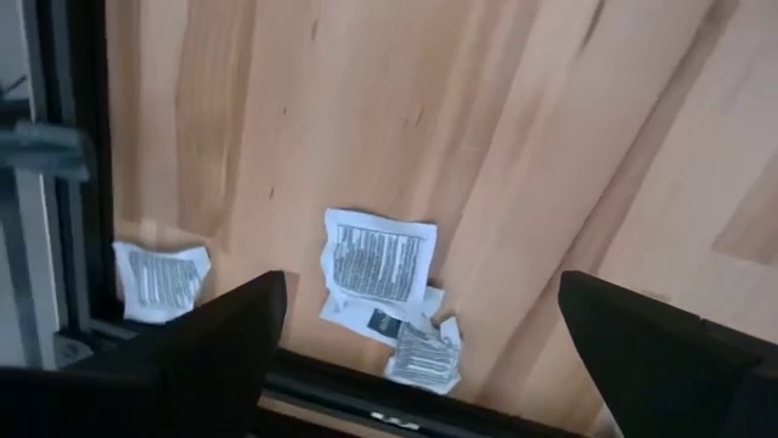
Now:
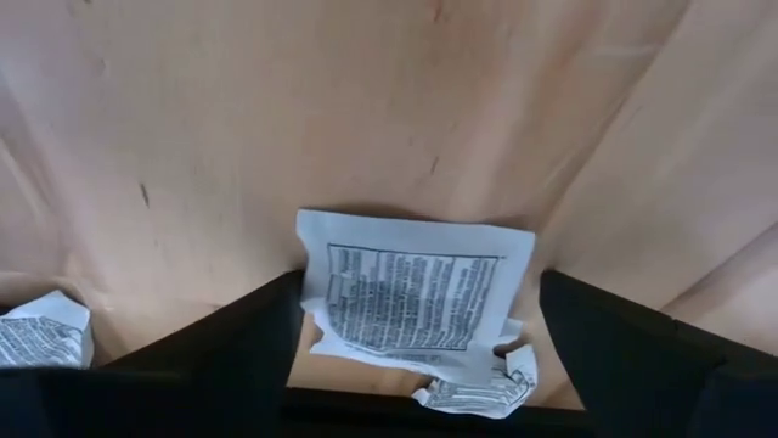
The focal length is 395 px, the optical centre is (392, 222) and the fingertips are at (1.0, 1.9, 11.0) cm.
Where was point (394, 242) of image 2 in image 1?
[369, 225]
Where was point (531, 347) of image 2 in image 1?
[455, 321]
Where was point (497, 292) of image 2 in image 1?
[421, 260]
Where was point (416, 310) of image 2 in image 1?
[378, 268]
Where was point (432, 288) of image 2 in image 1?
[387, 254]
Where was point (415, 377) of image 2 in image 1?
[386, 350]
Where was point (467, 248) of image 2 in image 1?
[404, 231]
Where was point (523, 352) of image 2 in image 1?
[450, 324]
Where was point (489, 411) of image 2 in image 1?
[434, 384]
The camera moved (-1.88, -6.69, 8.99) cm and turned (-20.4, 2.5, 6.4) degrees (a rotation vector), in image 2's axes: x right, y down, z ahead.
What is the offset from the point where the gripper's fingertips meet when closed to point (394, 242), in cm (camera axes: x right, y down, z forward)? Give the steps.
In image 1: (369, 225)
Lens distortion: small
With the camera's turn undone = (369, 225) rotated by (20.4, -2.5, -6.4) degrees = (342, 82)
Disparity in y = 82 - 242 = -160 px
Pixels from centre = 82 - 222 = -140 px
Depth = (focal length * move down - pixels from centre * move ahead) / disparity = (395 * (-6.69) - (-140) * 8.99) / (-160) = (-2642.55 - (-1258.6)) / (-160) = -1383.95 / (-160) = 8.6 cm
Right of the camera = (x - centre x) * depth / focal length = (394 - 392) * 8.6 / 395 = 0.0 cm
Down from the camera = (y - centre y) * depth / focal length = (242 - 222) * 8.6 / 395 = 0.4 cm
From the fingertips = (right, down, depth) - fingertips = (0.0, 0.4, 8.6) - (1.0, 1.9, 11.0) = (-1.0, -1.5, -2.4) cm
Is that point where the fingertips would close? no
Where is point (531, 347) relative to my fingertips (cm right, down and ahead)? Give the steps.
In image 1: (455, 321)
Lens distortion: small
With the camera's turn undone = (455, 321) rotated by (20.4, -2.5, -6.4) degrees = (439, 172)
Disparity in y = 172 - 347 = -175 px
Pixels from centre = 172 - 222 = -50 px
Depth = (focal length * move down - pixels from centre * move ahead) / disparity = (395 * (-6.69) - (-50) * 8.99) / (-175) = (-2642.55 - (-449.5)) / (-175) = -2193.05 / (-175) = 12.5 cm
Right of the camera = (x - centre x) * depth / focal length = (531 - 392) * 12.5 / 395 = 4.4 cm
Down from the camera = (y - centre y) * depth / focal length = (347 - 222) * 12.5 / 395 = 4.0 cm
From the fingertips = (right, down, depth) - fingertips = (4.4, 4.0, 12.5) - (1.0, 1.9, 11.0) = (3.4, 2.1, 1.5) cm
Is that point where the fingertips would close? no
